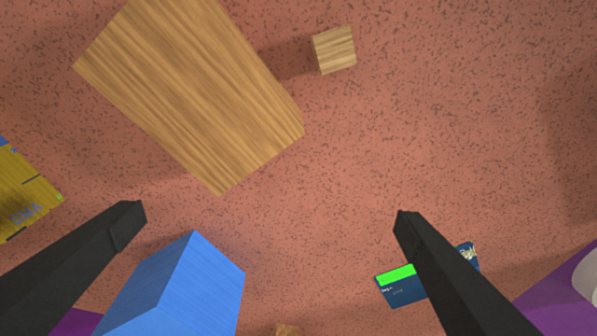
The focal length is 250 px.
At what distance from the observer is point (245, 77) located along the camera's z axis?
0.10 meters

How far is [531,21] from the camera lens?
0.13 m

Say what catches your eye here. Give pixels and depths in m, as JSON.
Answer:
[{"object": "cube", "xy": [334, 49], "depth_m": 0.116}, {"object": "block", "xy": [193, 88], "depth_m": 0.100}, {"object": "card", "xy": [407, 283], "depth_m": 0.221}]

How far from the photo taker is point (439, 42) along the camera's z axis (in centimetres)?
13.2

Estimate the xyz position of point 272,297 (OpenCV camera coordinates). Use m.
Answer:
(-0.023, 0.118, 0.225)

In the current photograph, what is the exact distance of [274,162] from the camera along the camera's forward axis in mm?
162

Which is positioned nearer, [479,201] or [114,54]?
[114,54]

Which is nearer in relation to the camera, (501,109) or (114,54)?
(114,54)

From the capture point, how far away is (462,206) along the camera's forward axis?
184 millimetres

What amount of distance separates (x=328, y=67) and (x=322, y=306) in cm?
21.4

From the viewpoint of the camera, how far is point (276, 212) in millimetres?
180

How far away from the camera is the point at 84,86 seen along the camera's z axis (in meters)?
0.14

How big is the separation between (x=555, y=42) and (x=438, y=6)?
0.07 m

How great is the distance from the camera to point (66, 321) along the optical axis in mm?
232

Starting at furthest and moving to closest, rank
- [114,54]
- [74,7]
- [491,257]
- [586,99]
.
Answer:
1. [491,257]
2. [586,99]
3. [74,7]
4. [114,54]

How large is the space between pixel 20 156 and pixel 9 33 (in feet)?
0.24

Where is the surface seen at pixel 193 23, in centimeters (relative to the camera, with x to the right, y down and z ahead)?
(-3.8, -5.3, 9.0)

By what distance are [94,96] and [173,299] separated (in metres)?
0.12
